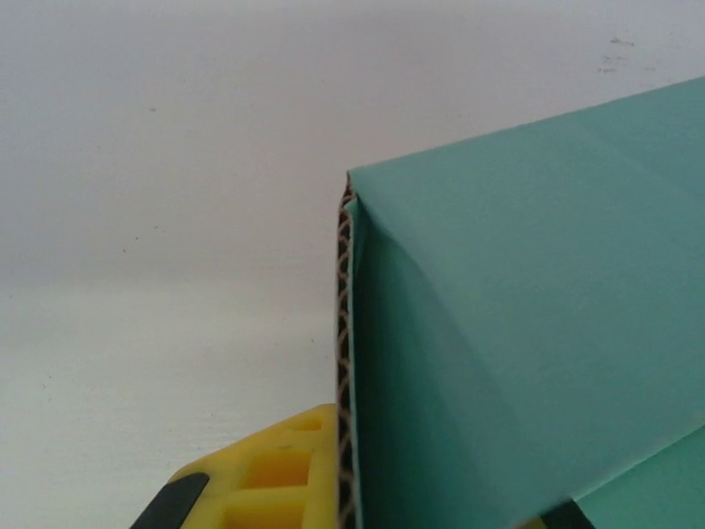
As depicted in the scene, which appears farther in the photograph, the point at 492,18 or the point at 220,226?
the point at 492,18

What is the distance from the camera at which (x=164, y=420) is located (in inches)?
7.97

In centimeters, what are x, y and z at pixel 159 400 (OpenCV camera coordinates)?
(-9.0, 6.5, 20.4)

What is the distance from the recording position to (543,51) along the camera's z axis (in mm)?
304

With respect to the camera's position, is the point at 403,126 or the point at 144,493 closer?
the point at 144,493

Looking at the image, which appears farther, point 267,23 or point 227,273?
point 267,23

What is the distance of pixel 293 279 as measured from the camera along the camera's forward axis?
9.07 inches

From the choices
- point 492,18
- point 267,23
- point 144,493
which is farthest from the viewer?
point 492,18

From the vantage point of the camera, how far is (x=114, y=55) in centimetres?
23.5

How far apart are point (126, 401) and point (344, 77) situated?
21.5cm

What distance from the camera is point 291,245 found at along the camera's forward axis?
23.4 centimetres

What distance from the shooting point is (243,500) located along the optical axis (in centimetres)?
6.4

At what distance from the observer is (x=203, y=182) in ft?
0.759

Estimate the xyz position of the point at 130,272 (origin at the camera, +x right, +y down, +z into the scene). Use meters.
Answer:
(-0.109, 0.004, 0.213)

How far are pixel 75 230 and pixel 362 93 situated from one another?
6.97 inches

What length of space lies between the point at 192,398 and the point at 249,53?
0.195 m

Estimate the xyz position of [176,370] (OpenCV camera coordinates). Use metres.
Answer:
(-0.083, 0.051, 0.208)

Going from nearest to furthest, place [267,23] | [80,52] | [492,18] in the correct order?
[80,52]
[267,23]
[492,18]

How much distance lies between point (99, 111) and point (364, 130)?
0.475ft

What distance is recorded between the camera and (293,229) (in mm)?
236

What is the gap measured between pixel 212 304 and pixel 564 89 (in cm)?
27.5

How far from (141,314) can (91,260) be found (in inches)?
1.43

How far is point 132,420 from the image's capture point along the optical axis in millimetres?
200
